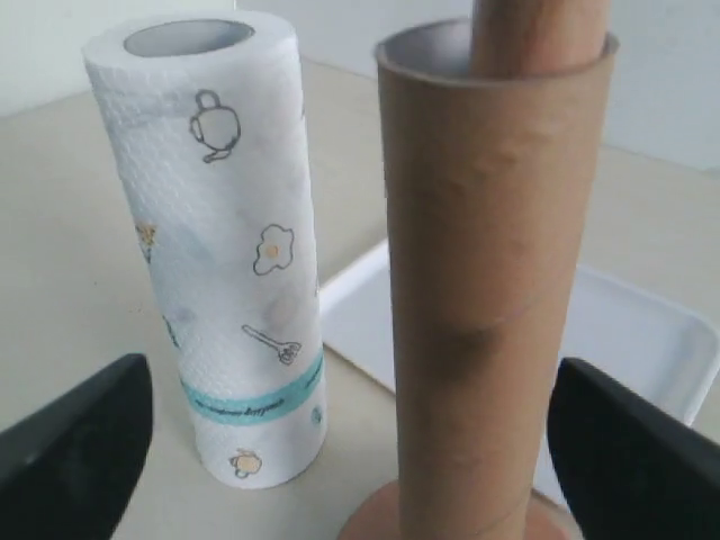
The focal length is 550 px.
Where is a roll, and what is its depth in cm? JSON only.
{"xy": [198, 90], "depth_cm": 18.0}
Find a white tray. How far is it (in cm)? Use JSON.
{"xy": [641, 338], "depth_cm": 40.5}
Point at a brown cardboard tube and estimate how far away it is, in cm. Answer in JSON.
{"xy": [491, 160], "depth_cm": 11.0}
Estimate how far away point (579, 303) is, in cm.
43.7
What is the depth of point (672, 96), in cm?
56.9
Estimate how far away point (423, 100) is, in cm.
10.8
